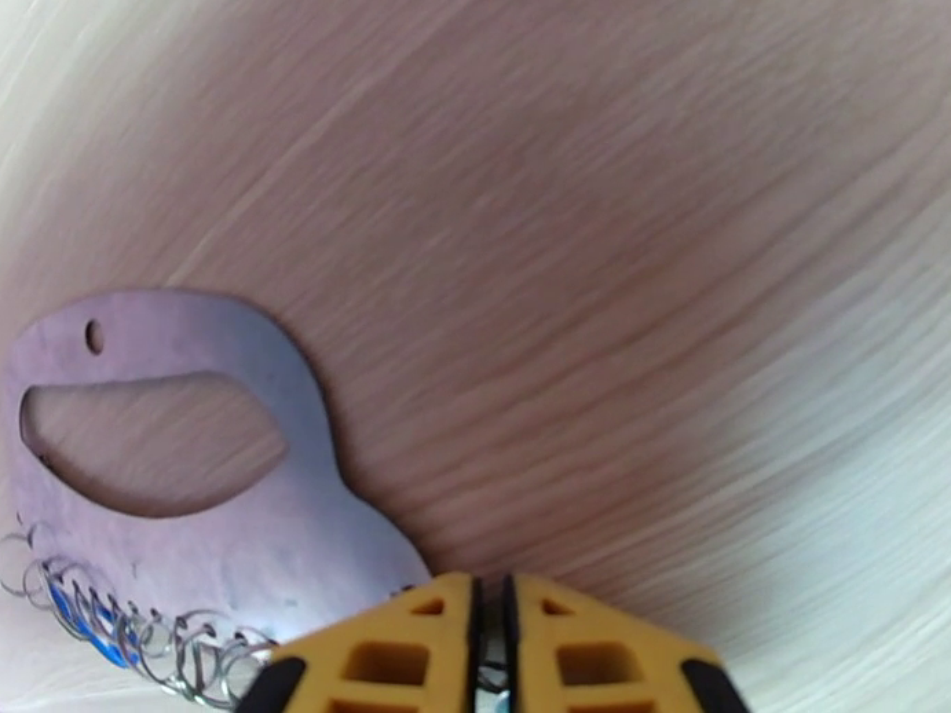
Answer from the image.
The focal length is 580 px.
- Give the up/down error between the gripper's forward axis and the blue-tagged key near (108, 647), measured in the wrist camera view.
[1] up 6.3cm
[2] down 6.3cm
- [2] down 6.3cm
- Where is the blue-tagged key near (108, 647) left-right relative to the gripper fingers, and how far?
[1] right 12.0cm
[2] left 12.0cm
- [2] left 12.0cm
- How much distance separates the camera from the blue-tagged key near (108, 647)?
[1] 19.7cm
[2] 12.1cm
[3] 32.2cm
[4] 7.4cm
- [2] 12.1cm
